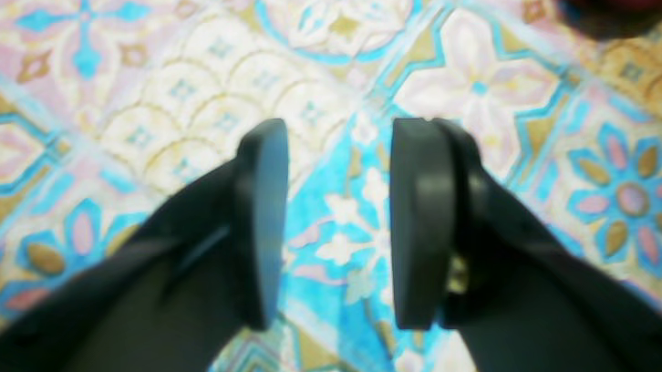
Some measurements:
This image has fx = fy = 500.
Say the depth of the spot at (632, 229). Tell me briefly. Estimated at 22.1 centimeters.
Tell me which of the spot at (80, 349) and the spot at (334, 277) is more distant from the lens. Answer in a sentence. The spot at (334, 277) is deeper.
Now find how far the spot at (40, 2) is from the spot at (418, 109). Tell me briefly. Best guess: 18.5 centimeters.
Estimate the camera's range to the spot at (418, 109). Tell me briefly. Somewhere near 23.2 centimeters.
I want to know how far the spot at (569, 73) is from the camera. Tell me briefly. Roughly 24.1 centimeters.
